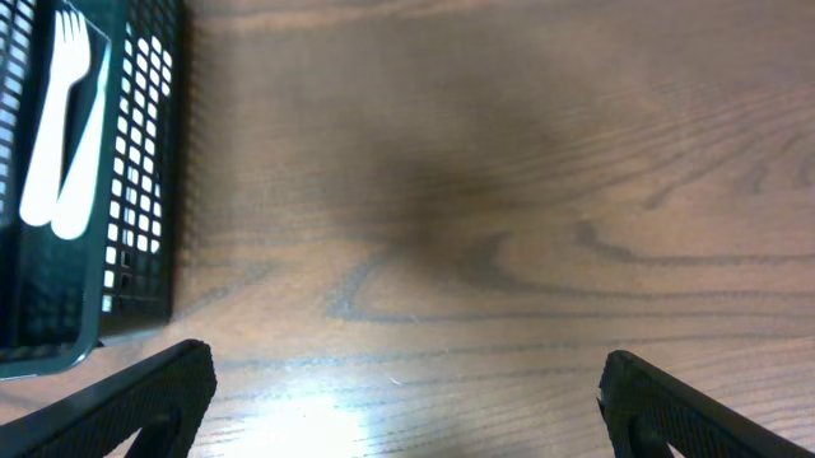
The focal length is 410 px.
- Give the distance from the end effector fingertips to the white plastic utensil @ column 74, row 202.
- roughly 11.8 in
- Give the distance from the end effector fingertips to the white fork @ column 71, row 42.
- roughly 14.7 in
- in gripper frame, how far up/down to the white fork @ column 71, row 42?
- up by 2.7 in
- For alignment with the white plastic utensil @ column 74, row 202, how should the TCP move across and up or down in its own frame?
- left by 9.0 in and down by 1.2 in
